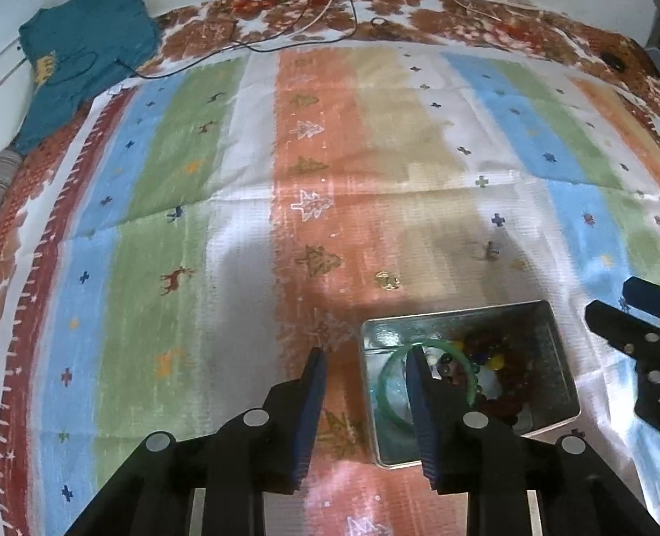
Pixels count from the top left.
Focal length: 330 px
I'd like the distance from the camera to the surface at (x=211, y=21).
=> 61.6cm
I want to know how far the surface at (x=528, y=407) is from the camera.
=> 21.1cm
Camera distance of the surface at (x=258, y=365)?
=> 24.4cm
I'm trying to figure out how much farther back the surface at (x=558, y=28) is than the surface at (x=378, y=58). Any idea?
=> 10.8cm
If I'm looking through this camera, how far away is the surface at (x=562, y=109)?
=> 45.1cm
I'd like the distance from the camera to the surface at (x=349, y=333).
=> 26.3cm
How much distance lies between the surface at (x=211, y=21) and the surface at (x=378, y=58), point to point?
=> 46.9cm
